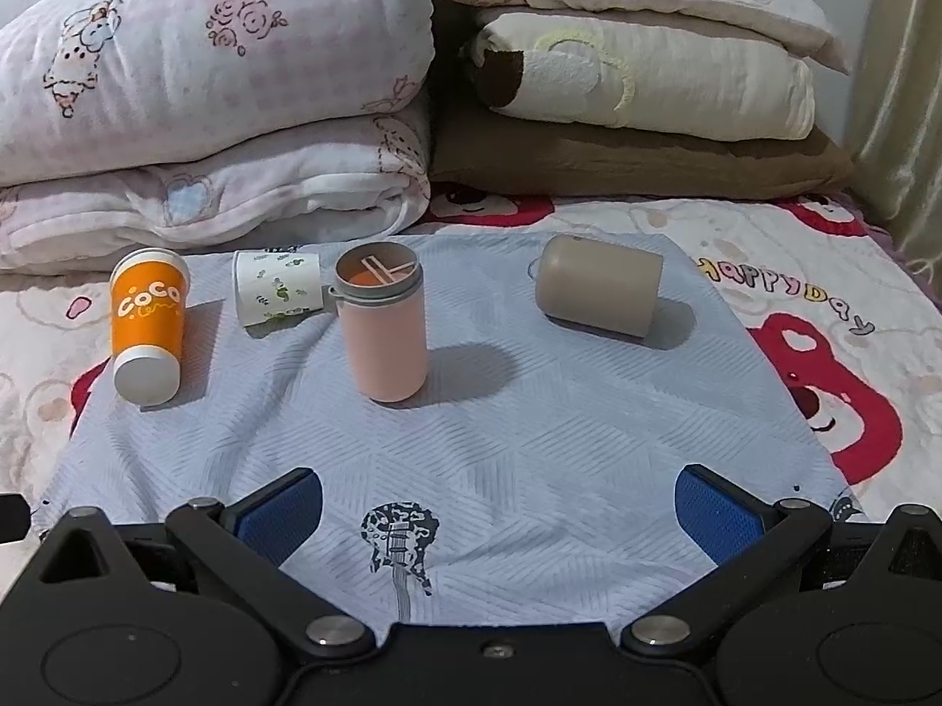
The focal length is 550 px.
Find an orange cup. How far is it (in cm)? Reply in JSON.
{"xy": [148, 321], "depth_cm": 38.8}
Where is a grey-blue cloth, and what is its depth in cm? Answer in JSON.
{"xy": [542, 440], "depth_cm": 39.2}
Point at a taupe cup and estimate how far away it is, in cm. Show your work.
Position in the image: (599, 293)
Opposite edges: (531, 272), (657, 300)
Size in the image = √((657 − 531)² + (300 − 272)²) = 129 px
True size ≈ 11.1 cm
Distance from the camera = focal length × true size / size in the image = 550 × 11.1 / 129 = 47.3 cm
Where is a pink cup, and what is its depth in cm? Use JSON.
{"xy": [387, 321], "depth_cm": 35.5}
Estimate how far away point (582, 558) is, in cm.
31.7
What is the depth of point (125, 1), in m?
0.403
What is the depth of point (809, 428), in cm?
39.9
